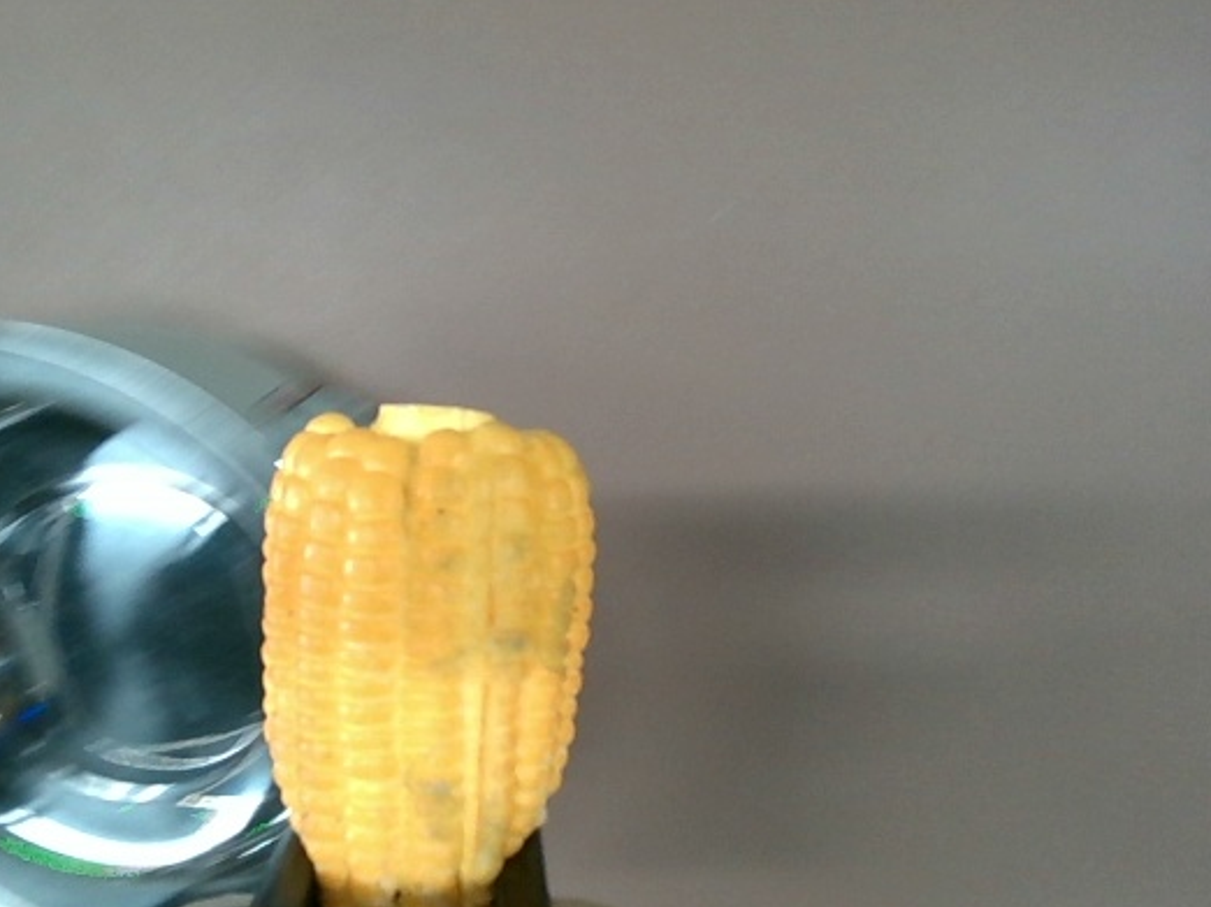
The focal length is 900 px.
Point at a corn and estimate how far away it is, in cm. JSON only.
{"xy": [430, 530], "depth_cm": 12.0}
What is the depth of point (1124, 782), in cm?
38.4
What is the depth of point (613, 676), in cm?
38.4
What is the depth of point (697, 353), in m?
0.36
